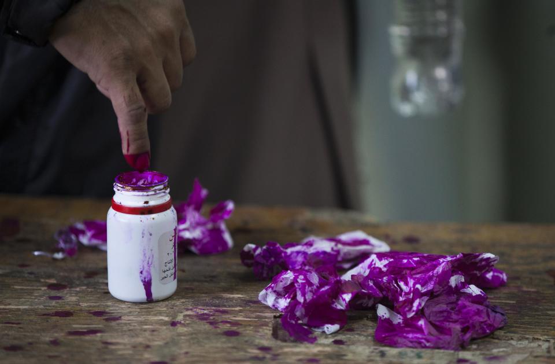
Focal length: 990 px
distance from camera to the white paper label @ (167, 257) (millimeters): 633
